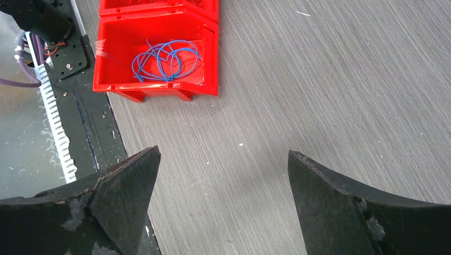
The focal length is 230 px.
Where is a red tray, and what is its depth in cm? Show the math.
Position in the image: (163, 26)
Opposite edges: (96, 53), (217, 57)
Span in the image = sqrt((217 - 96)**2 + (57 - 53)**2) = 121 px
True span ~ 18.4 cm
Depth = focal length * true span / span in the image = 230 * 18.4 / 121 = 35.0 cm
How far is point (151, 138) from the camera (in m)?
0.400
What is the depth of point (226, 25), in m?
0.401
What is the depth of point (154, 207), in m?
0.384
